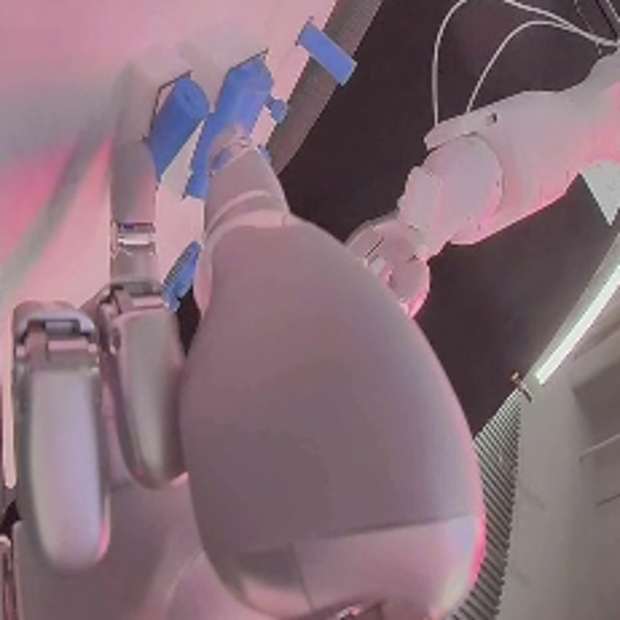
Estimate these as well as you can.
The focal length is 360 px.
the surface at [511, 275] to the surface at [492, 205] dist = 77.3 cm
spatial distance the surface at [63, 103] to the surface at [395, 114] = 80.5 cm
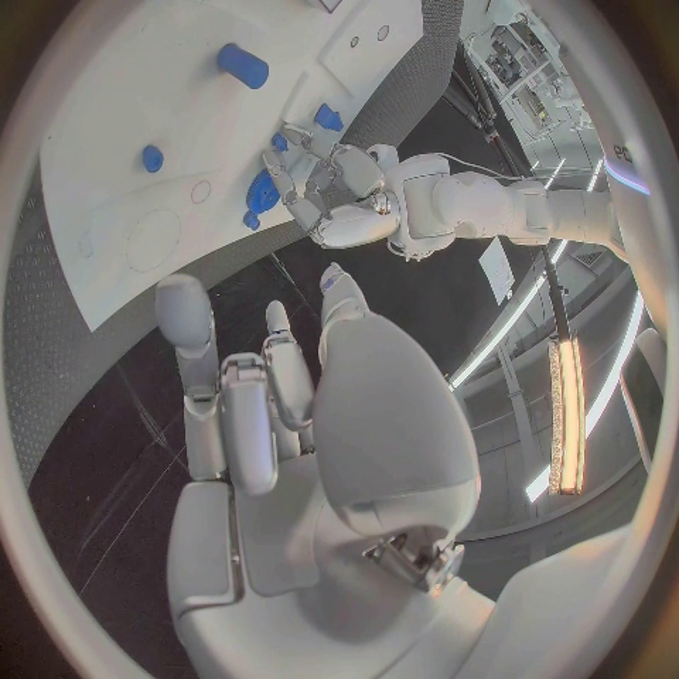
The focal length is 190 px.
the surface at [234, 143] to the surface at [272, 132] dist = 5.0 cm
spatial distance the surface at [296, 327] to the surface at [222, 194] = 74.5 cm
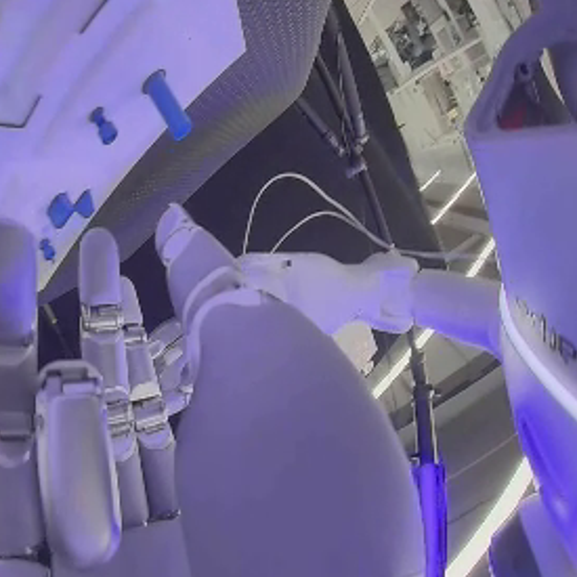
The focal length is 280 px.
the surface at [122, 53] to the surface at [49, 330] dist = 91.2 cm
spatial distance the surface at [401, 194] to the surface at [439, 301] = 110.8 cm
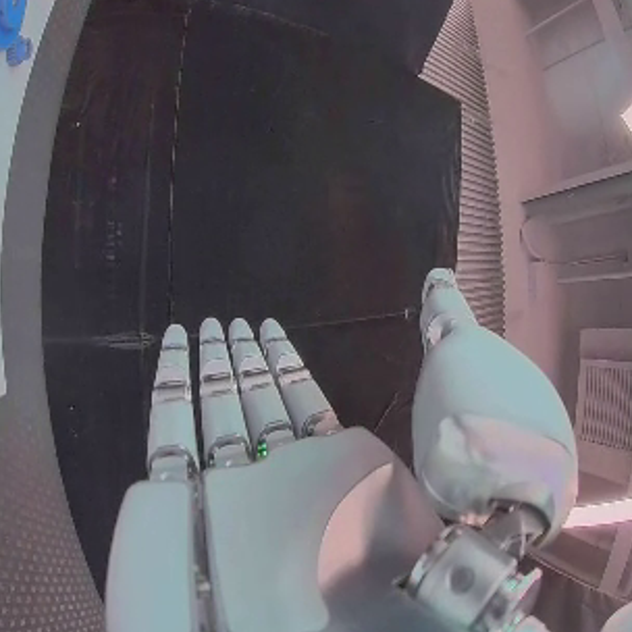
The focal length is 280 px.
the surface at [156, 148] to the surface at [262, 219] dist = 34.5 cm
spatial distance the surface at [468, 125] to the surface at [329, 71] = 90.2 cm
